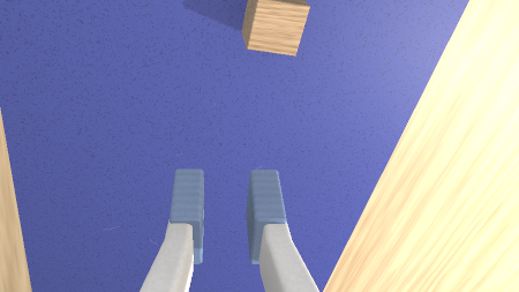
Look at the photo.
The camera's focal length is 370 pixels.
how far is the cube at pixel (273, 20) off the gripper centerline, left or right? right by 1.1 inches
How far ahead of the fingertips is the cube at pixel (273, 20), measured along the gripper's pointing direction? 4.4 inches
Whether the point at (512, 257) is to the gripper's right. yes
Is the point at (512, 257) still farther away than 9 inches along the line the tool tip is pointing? no
